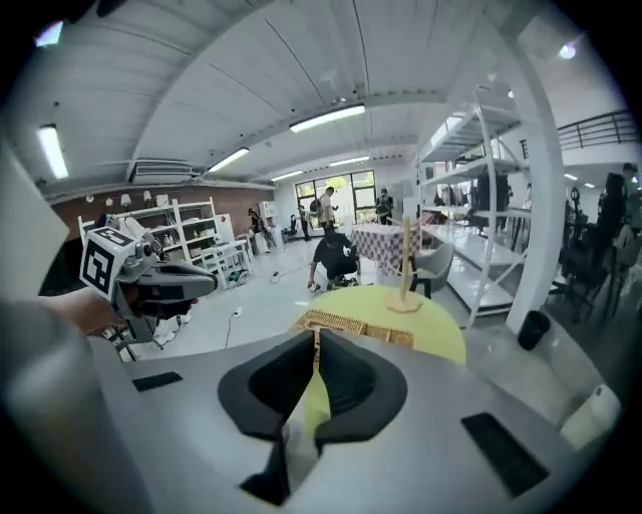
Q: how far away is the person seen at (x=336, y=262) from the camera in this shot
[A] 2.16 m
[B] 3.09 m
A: A
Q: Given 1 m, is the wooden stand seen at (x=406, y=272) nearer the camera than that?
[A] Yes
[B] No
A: A
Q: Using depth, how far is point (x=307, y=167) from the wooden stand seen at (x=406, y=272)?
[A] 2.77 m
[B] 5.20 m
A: B
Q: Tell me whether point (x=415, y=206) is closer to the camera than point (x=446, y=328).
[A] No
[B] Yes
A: A
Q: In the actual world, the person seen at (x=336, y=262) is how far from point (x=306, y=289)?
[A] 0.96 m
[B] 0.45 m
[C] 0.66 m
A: C
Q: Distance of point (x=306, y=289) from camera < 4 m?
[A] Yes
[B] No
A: A
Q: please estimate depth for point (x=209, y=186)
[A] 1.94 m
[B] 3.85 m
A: B
